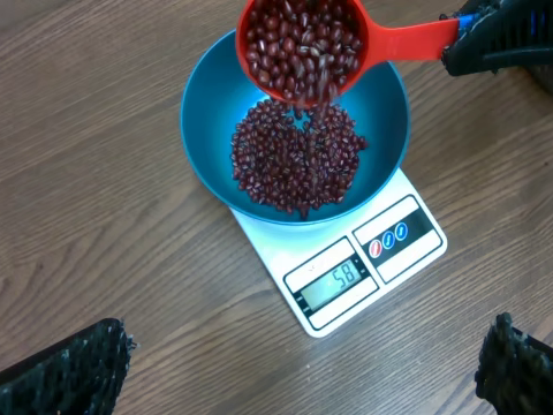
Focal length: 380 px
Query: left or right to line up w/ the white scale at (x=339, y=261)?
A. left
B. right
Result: B.
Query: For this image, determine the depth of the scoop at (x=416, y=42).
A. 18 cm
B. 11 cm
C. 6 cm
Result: A.
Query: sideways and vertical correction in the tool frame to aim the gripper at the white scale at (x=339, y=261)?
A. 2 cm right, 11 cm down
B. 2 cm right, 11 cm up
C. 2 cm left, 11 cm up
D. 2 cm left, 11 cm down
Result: A.
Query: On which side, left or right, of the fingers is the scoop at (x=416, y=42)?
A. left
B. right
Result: B.
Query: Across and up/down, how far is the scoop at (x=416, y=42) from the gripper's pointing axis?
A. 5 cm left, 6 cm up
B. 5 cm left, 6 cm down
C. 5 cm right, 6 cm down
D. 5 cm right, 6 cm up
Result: D.
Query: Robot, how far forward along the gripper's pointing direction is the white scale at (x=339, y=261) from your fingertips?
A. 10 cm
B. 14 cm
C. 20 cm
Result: C.
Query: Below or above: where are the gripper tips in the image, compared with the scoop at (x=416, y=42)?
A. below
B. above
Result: A.
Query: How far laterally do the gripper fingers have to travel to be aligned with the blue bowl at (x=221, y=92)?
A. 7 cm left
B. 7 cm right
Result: A.
